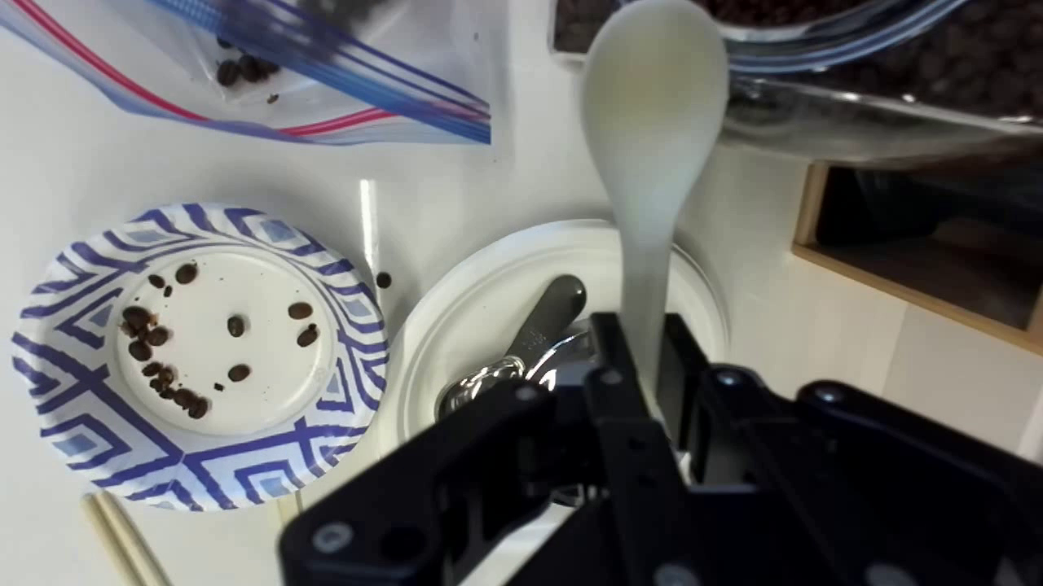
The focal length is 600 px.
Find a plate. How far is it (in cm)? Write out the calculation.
Pixel: (222, 461)
Opposite edges: (146, 212), (261, 502)
Size in pixels = sqrt((261 - 146)**2 + (502 - 212)**2) = 312 px
Physical size ~ 14.6 cm
Depth = focal length * physical size / size in pixels = 600 * 14.6 / 312 = 28.1 cm
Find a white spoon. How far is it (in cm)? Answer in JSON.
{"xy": [653, 88], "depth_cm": 15.7}
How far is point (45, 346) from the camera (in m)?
0.243
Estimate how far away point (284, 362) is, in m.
0.308
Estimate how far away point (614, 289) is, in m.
0.358
